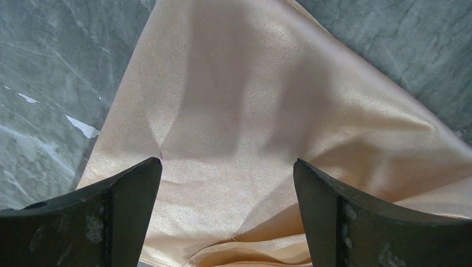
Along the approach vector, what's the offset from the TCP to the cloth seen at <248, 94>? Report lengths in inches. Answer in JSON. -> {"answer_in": 0.9}
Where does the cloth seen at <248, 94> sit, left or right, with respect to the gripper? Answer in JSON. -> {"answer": "right"}
